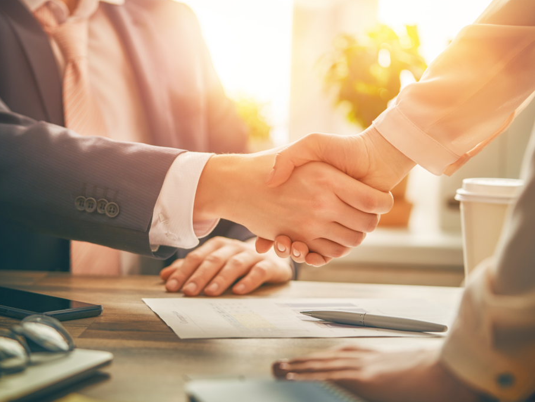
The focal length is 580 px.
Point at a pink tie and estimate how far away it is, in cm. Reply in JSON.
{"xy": [79, 123], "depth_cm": 86.4}
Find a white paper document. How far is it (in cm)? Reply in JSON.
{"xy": [285, 317], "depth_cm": 54.7}
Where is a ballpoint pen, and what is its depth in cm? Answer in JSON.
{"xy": [376, 321], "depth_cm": 51.8}
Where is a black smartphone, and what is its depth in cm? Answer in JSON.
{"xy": [18, 303], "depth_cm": 55.0}
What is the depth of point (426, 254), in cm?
122.2
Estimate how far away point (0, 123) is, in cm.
65.5
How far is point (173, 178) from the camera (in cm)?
59.3
